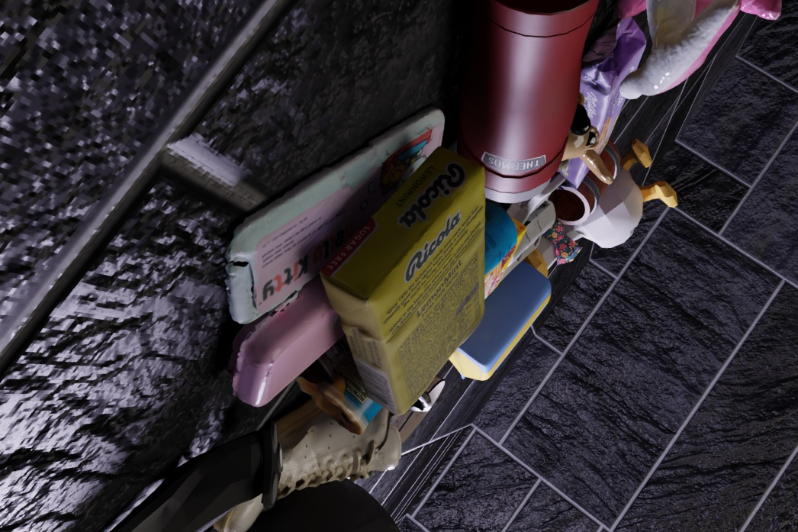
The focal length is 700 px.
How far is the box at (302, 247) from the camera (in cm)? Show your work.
Endpoints: (409, 118), (258, 406)
True size ≈ 21.8 cm
Size in pixels = √((409 - 258)² + (406 - 118)²) = 325 px
Depth = focal length × true size / size in pixels = 700 × 21.8 / 325 = 47.0 cm
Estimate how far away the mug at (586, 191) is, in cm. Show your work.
Endpoints: (614, 146), (556, 221)
True size ≈ 12.9 cm
Size in pixels = √((614 - 556)² + (221 - 146)²) = 95 px
Depth = focal length × true size / size in pixels = 700 × 12.9 / 95 = 95.1 cm
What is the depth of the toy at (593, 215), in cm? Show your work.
Endpoints: (538, 268), (663, 180)
True size ≈ 23.6 cm
Size in pixels = √((663 - 538)² + (268 - 180)²) = 153 px
Depth = focal length × true size / size in pixels = 700 × 23.6 / 153 = 108.0 cm
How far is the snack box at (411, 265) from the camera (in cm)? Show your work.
Endpoints: (447, 149), (395, 414)
True size ≈ 18.7 cm
Size in pixels = √((447 - 395)² + (414 - 149)²) = 270 px
Depth = focal length × true size / size in pixels = 700 × 18.7 / 270 = 48.5 cm
